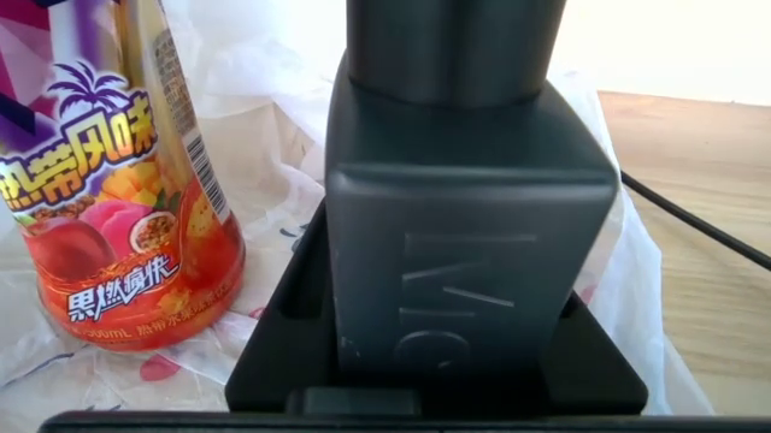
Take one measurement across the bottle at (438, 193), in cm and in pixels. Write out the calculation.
True size ≈ 3.6 cm
Endpoints: (327, 193), (614, 193)
Size in the image = 614 - 327 = 287 px
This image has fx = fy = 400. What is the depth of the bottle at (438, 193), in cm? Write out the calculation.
Depth = focal length × true size / size in the image = 400 × 3.6 / 287 = 5.0 cm
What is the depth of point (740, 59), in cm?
32.6
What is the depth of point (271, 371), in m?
0.071
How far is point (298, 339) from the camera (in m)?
0.077
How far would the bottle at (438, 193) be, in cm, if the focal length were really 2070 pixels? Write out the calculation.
Depth = focal length × true size / size in the image = 2070 × 3.6 / 287 = 26.0 cm
